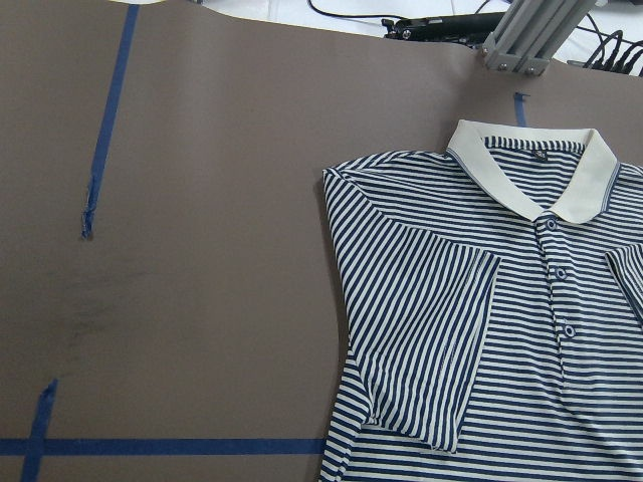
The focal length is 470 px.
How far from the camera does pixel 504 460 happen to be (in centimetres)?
33.9

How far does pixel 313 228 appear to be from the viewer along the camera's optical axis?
394mm

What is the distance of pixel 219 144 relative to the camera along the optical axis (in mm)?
410

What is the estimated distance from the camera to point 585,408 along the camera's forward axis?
364 mm

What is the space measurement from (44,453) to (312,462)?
173mm

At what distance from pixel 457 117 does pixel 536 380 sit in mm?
259

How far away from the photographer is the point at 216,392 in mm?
328

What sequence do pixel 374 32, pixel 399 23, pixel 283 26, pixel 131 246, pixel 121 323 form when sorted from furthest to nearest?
pixel 374 32 → pixel 399 23 → pixel 283 26 → pixel 131 246 → pixel 121 323

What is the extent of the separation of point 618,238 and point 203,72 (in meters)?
0.424

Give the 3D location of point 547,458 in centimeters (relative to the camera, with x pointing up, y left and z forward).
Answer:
(-15.9, -16.7, 34.5)

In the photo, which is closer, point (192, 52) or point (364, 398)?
point (364, 398)

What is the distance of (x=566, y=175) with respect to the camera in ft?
1.526

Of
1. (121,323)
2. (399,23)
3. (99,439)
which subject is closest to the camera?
(99,439)

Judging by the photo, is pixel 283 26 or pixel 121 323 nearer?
pixel 121 323

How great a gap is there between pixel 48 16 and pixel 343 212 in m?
0.332

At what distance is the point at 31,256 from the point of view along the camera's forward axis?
0.344 metres

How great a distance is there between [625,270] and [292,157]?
322 millimetres

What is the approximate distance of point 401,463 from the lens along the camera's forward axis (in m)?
0.327

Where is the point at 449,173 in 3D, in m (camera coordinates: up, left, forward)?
(0.067, -0.120, 0.441)

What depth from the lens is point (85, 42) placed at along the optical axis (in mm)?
430

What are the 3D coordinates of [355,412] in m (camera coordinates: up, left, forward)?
(-0.121, -0.024, 0.336)

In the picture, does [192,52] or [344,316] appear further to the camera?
[192,52]

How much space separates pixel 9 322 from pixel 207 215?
0.157 m
